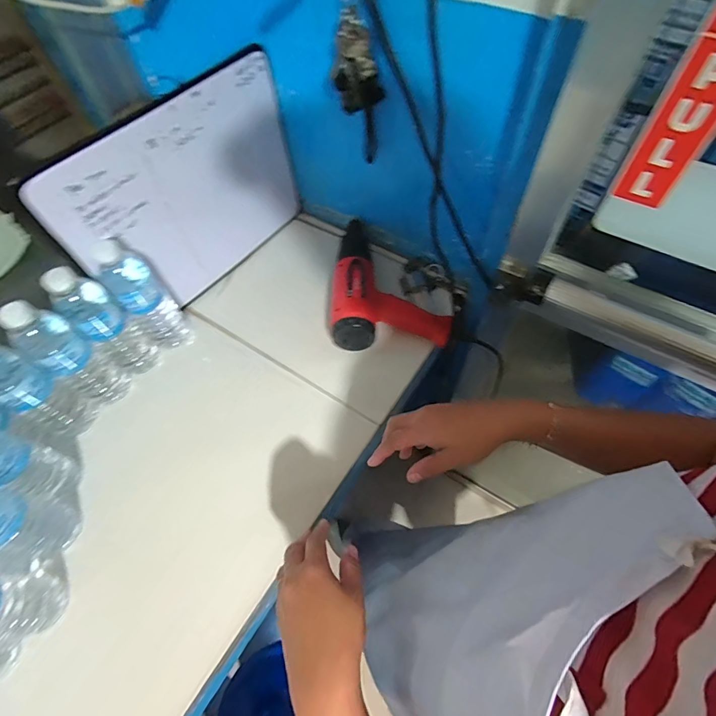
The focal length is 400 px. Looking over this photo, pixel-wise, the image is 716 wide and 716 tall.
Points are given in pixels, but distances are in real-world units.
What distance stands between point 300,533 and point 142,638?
0.24 m

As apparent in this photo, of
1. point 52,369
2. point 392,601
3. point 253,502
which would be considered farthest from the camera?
point 253,502

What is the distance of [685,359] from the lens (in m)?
0.45

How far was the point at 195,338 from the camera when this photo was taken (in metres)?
0.69

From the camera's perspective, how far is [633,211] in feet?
1.40

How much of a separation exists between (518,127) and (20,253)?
0.61 m

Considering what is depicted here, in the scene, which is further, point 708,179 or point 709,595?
point 708,179

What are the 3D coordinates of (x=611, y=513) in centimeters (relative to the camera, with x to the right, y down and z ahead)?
(16.5, 10.1, 26.1)

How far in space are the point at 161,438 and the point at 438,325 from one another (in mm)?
466

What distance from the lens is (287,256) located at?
77.5 cm

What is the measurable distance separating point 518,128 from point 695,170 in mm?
179

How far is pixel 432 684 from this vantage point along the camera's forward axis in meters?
0.27

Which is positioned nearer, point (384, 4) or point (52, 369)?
point (384, 4)

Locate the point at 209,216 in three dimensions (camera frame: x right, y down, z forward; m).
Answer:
(-0.246, -0.234, 0.662)

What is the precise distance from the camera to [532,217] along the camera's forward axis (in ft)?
4.43

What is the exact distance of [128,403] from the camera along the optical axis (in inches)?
24.92

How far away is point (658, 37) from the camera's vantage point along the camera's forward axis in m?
0.96

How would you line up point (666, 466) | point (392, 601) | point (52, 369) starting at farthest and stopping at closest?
point (52, 369) → point (392, 601) → point (666, 466)

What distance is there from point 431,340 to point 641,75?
1.00m

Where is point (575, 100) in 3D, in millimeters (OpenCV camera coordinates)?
(598, -708, 1101)

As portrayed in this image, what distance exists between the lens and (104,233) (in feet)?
1.77

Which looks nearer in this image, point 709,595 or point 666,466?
point 709,595

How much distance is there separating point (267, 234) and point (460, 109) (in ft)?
1.41
